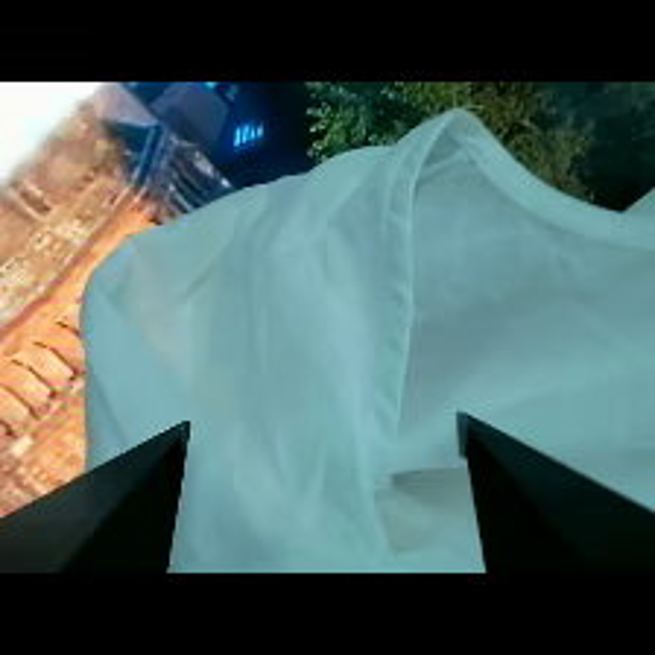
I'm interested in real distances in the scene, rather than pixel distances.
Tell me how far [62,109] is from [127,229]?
51mm

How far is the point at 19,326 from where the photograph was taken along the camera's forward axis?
10.57 inches

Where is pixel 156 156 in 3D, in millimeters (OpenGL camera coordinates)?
(-59, 72, -279)

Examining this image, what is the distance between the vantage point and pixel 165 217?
28.0 cm

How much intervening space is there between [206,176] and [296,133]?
0.042 m

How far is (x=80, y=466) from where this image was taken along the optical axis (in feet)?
0.900

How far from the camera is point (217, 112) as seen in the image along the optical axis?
284 millimetres

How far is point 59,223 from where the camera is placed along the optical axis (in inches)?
10.68

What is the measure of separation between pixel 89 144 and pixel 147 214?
0.113 feet

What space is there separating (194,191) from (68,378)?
8.9cm

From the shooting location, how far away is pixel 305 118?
0.950ft

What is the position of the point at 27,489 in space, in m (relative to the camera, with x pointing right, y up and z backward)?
(-0.107, -0.058, -0.270)

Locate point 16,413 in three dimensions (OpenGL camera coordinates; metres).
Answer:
(-0.111, -0.029, -0.269)

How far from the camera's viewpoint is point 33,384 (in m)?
0.270

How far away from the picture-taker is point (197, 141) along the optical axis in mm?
282

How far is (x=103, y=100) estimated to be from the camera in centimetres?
27.4

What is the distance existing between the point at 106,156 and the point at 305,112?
0.269ft

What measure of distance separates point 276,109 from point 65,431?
15.4cm
